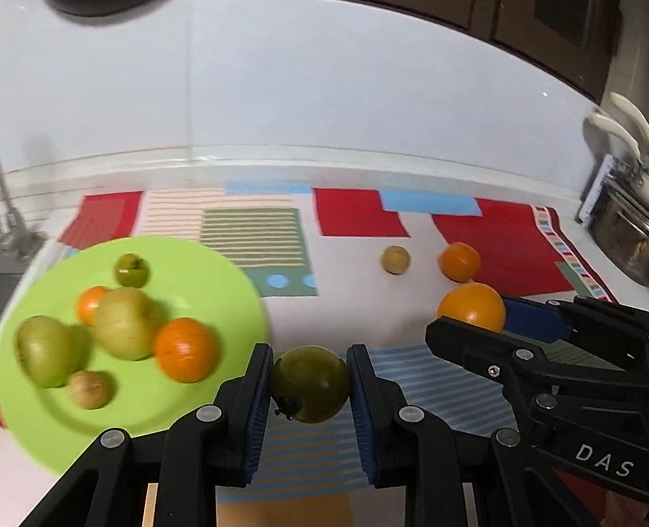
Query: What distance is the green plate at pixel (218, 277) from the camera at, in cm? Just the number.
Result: 25.2
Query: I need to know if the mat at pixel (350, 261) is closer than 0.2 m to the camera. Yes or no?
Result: no
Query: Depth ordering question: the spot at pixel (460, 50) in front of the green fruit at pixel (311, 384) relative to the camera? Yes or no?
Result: no
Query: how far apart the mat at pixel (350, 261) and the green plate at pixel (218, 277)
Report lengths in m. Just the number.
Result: 0.130
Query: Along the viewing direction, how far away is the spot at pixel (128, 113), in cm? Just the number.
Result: 30.2
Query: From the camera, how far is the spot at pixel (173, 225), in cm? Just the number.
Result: 32.5
